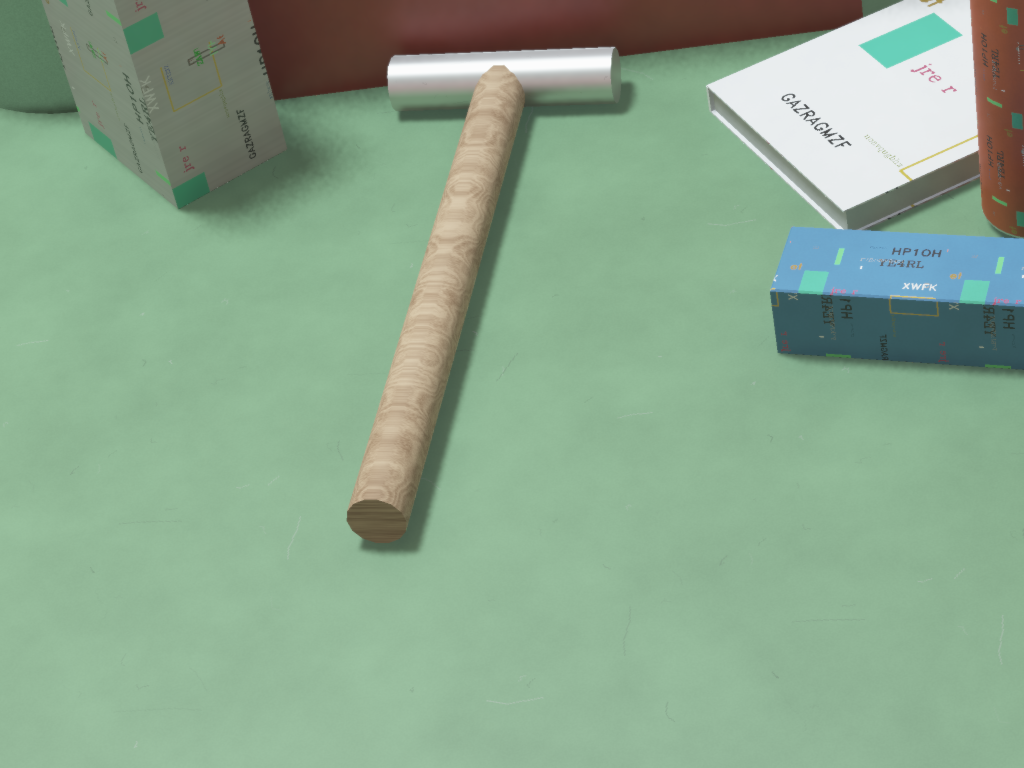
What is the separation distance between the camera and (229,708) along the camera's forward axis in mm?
1016

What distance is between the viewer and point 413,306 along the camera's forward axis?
3.757 ft

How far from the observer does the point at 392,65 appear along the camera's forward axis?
128.4 cm

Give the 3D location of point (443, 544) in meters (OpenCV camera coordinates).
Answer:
(-0.028, 0.065, 1.065)

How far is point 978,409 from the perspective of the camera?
3.521 ft

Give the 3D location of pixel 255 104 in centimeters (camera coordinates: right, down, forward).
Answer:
(-12.3, -13.4, 126.5)

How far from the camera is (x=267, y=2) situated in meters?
1.29

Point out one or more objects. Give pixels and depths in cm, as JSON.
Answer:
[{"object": "hammer", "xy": [456, 245], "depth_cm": 117.1}]

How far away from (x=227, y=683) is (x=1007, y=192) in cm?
39.2

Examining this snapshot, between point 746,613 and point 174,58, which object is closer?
point 746,613

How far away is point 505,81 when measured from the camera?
126.1cm

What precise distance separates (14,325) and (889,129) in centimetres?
41.1

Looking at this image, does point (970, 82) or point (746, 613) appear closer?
point (746, 613)

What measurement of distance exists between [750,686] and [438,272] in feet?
0.88

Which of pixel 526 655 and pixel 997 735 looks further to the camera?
pixel 526 655

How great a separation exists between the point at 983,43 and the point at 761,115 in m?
0.15

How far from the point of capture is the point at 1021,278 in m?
1.07

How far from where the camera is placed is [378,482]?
106.1cm
